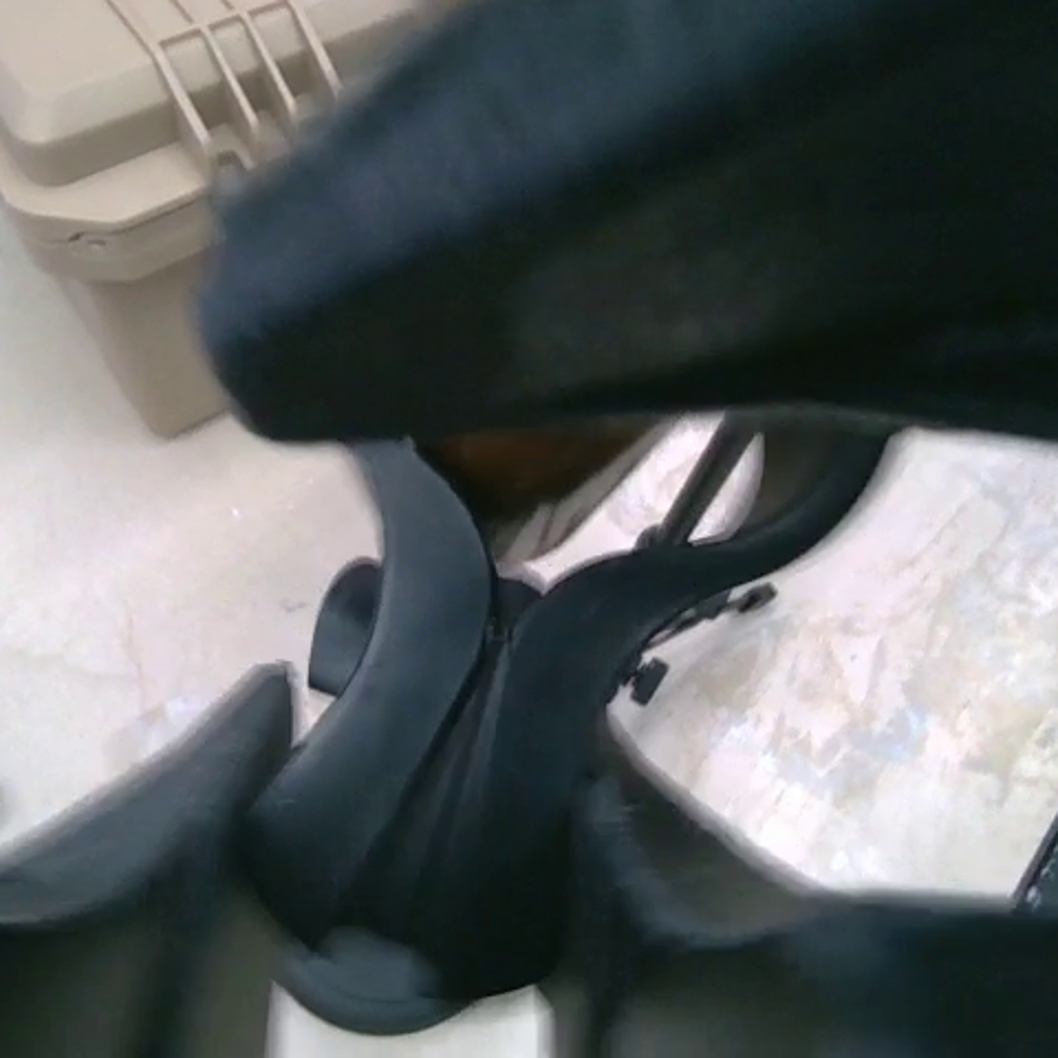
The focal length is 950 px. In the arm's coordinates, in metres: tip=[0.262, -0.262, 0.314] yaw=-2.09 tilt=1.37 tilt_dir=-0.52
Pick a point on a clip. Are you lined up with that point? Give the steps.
Clip: at (463, 662)
Spot straight below the gripper: (424, 692)
Gap right in the picture ~ 0.004 m
Gap up in the picture ~ -0.014 m (as if seen from straight overhead; perspective puts the point's pixel above the landing spot)
Picture right, in the arm's axes = (cos(yaw), sin(yaw)) = (cos(-2.09), sin(-2.09)) = (-0.496, -0.868)
Picture up, in the arm's axes = (-sin(yaw), cos(yaw)) = (0.868, -0.496)
Move = gap right * picture right + gap up * picture up = 0.004 * (-0.496, -0.868) + (-0.014) * (0.868, -0.496) = (-0.014, 0.003) m
Goal = tip + move = (0.262, -0.262) + (-0.014, 0.003) = (0.248, -0.259) m
Distance to move = sqrt((-0.014)**2 + 0.003**2) = 0.014 m
Lined up (within 0.02 m)? 0.014 < 0.02, so yes
